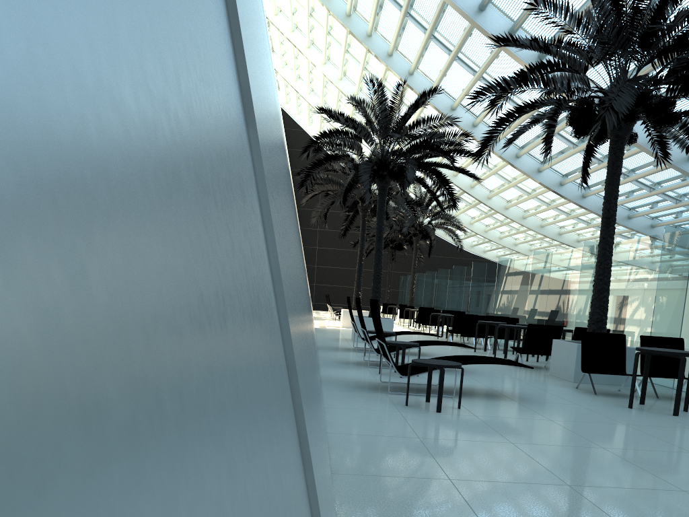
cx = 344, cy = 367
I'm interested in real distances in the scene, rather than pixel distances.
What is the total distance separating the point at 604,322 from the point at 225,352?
35.0 feet

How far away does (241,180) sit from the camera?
0.87 metres

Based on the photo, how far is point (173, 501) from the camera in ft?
0.87

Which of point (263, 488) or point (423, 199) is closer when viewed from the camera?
point (263, 488)

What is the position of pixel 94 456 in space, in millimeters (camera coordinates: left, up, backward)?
(79, -28, -186)

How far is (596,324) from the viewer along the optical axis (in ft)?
33.1

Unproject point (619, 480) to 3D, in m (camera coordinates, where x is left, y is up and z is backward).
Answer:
(-1.97, -0.81, -4.20)

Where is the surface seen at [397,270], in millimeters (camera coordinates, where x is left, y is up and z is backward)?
(-3606, 6603, -40049)

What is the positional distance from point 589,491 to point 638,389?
542cm

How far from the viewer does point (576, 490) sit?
153 inches

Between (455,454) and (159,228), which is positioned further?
(455,454)

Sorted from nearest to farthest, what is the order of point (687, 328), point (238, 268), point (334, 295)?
point (238, 268), point (687, 328), point (334, 295)

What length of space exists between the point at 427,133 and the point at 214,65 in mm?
14371

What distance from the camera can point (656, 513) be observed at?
3551 mm

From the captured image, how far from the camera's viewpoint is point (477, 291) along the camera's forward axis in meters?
20.9

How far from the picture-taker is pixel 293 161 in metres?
38.8

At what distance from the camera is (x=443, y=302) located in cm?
2656

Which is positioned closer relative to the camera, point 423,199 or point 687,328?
point 687,328

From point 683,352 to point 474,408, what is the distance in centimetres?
276

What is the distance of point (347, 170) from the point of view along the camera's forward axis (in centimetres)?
2124

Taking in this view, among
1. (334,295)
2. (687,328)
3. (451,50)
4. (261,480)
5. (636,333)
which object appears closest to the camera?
(261,480)

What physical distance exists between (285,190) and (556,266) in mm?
12663

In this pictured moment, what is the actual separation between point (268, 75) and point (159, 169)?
4.09 metres
